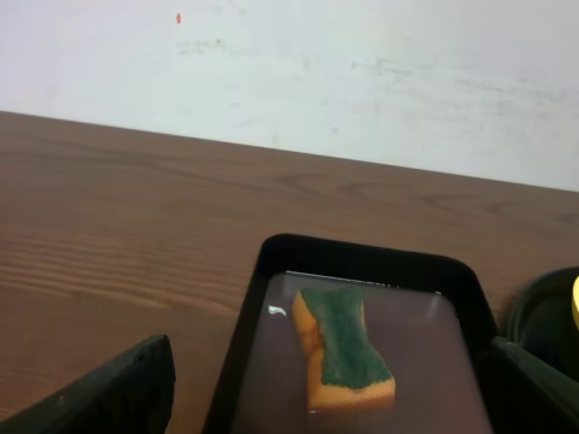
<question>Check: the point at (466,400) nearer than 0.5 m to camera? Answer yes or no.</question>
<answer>Yes.</answer>
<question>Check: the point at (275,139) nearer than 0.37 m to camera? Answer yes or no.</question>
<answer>No.</answer>
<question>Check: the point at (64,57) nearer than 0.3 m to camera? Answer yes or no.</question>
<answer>No.</answer>
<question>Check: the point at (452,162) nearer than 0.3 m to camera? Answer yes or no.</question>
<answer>No.</answer>
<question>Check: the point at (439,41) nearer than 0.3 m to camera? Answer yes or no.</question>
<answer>No.</answer>
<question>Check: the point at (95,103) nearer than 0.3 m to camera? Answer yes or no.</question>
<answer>No.</answer>
